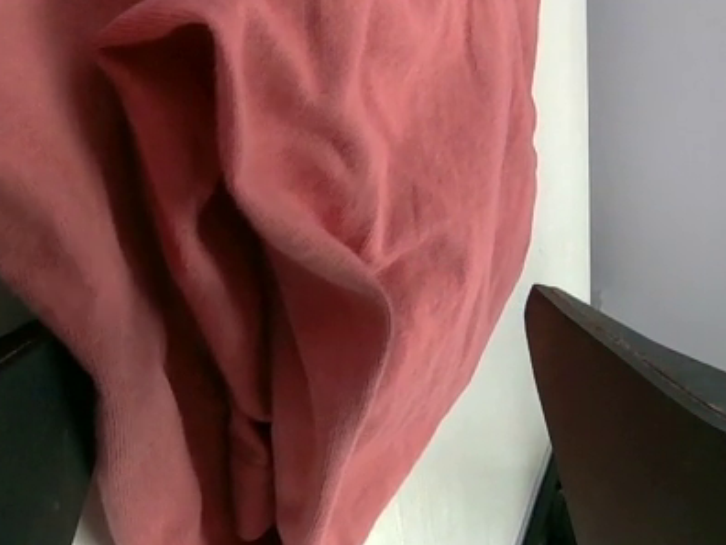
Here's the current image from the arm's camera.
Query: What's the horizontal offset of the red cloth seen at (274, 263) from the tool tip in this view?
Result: left: 0.9 cm
